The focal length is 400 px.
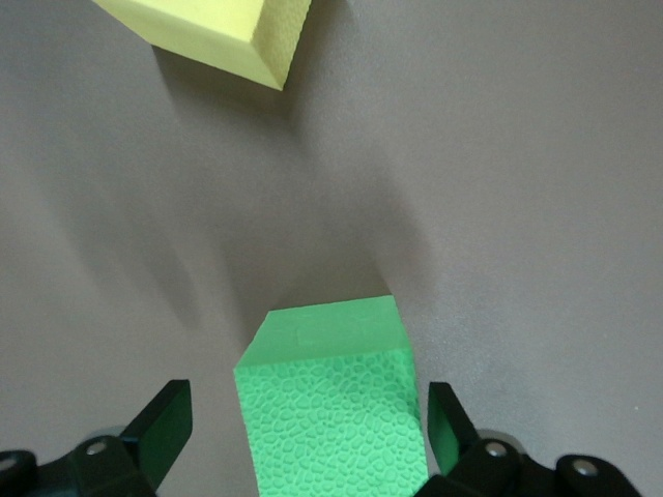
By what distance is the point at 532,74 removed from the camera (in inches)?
6.73

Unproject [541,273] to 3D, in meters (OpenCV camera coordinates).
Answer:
(0.096, 0.010, 0.185)

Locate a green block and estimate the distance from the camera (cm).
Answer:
[328,403], 13.2 cm

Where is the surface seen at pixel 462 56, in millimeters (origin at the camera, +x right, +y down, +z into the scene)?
(55, -84, 171)

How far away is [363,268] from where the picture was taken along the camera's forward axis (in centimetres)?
18.8

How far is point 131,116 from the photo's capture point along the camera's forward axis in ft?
0.592

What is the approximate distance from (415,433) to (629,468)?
146 millimetres

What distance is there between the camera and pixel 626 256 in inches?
7.17

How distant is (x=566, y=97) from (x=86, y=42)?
0.694ft

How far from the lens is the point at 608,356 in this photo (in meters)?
0.190

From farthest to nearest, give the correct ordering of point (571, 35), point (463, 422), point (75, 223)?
1. point (75, 223)
2. point (571, 35)
3. point (463, 422)

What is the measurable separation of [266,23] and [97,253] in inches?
5.32

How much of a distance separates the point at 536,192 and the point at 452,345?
3.17 inches

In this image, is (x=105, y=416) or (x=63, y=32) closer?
(x=63, y=32)

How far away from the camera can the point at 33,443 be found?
0.210 meters

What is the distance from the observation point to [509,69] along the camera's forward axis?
17.1cm

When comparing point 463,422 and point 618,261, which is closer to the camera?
point 463,422

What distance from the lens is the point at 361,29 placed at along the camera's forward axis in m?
0.171
